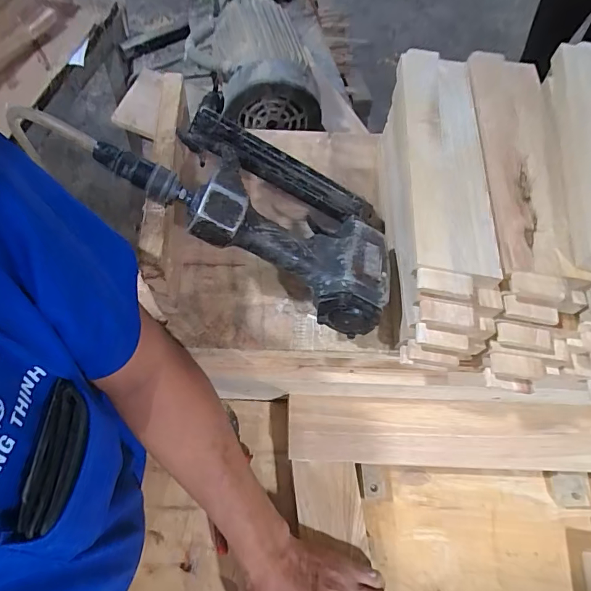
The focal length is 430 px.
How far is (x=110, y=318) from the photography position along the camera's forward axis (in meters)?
0.28

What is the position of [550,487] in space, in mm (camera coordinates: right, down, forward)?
(304, 232, 531)

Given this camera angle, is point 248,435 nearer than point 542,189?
No

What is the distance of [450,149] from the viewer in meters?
0.44

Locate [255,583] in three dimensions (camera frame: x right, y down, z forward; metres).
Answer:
(-0.037, 0.266, 0.379)

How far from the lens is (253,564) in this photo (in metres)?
0.38

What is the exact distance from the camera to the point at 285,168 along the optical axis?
0.45m

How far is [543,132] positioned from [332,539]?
47.4cm

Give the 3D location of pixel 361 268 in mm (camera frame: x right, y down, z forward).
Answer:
(58, -24, 398)

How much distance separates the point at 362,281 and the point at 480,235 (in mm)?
105

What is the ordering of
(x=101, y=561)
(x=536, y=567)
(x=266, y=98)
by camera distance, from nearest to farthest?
(x=101, y=561)
(x=536, y=567)
(x=266, y=98)

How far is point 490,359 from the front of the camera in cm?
42.0

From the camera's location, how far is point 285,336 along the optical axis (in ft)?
1.42

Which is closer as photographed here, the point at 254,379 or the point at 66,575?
the point at 66,575

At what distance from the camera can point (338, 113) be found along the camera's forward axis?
2.891 feet

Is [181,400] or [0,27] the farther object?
[0,27]

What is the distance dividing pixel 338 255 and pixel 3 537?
31.9 centimetres

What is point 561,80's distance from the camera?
1.644ft

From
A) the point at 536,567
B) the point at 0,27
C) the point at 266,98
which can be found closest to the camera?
the point at 536,567

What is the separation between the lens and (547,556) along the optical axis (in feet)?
1.64

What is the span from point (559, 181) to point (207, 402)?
0.39 metres

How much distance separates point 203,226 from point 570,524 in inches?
21.27

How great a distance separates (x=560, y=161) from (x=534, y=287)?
0.14 m
